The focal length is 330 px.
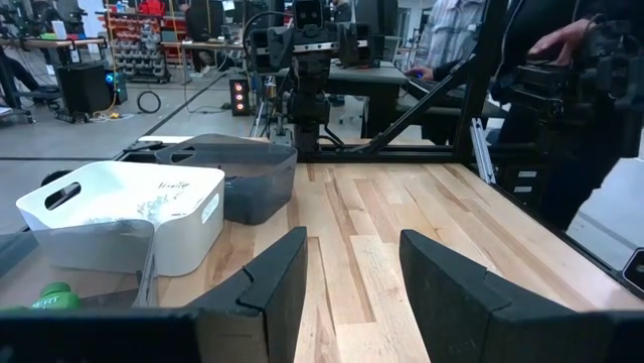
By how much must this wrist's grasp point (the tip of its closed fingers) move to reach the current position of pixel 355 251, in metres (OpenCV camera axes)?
(0.031, 0.069, 0.322)

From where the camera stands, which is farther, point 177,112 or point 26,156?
point 177,112

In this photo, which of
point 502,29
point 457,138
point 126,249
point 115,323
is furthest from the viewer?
point 457,138

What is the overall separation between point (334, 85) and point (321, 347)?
843 mm

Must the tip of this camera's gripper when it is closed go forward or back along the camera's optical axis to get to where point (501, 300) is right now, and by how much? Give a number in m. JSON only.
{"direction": "back", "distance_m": 0.049}

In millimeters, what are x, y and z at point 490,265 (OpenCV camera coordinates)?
(213, 103, 416)

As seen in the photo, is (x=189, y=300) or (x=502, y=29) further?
(x=502, y=29)

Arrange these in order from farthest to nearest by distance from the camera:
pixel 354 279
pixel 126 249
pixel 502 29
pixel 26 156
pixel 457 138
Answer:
pixel 26 156 > pixel 457 138 > pixel 502 29 > pixel 354 279 > pixel 126 249

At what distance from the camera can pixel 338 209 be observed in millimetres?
532

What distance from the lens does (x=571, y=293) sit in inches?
14.74

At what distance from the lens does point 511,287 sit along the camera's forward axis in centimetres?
6.6

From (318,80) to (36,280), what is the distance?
48.4cm

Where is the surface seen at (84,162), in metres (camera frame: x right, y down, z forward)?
(-1.869, -0.172, 2.502)

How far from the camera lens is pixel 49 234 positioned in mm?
321

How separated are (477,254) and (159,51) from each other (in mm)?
4634

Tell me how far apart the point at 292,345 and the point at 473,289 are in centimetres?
4.7

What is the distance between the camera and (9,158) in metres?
2.499

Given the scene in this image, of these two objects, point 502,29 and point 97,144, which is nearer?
point 502,29

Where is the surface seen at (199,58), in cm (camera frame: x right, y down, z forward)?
(-165.9, -166.6, 429.4)

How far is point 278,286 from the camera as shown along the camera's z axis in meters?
0.068

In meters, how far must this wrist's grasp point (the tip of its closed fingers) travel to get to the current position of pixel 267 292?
0.050

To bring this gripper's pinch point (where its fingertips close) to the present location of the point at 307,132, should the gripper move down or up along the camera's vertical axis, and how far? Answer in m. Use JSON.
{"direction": "up", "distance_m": 0.129}

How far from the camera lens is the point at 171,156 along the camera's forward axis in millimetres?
585

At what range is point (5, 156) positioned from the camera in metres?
2.529

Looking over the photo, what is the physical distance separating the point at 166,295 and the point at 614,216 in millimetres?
2863

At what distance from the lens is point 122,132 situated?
319.0 cm

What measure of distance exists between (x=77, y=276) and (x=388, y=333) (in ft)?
1.053
